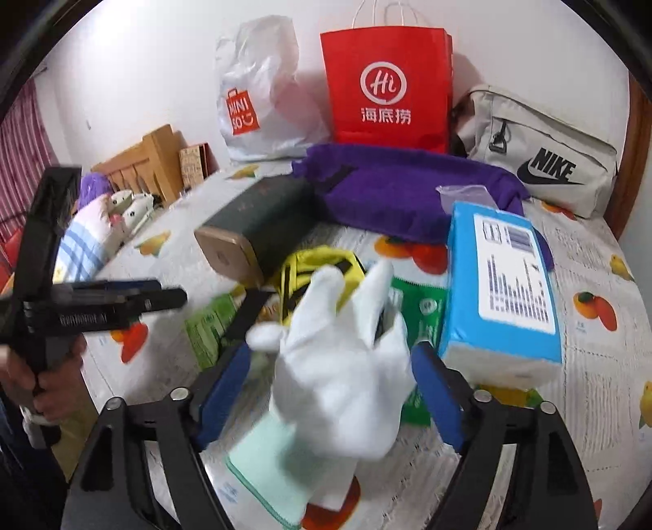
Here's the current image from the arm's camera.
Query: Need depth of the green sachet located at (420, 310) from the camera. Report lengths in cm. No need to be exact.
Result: 21 cm.
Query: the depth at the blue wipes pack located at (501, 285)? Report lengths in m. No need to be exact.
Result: 0.14 m.
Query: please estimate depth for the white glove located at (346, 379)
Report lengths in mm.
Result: 115 mm.
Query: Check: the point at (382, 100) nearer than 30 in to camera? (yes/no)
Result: Yes.
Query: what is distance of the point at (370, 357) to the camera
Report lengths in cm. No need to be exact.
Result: 12 cm.
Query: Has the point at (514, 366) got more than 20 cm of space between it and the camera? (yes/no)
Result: No.
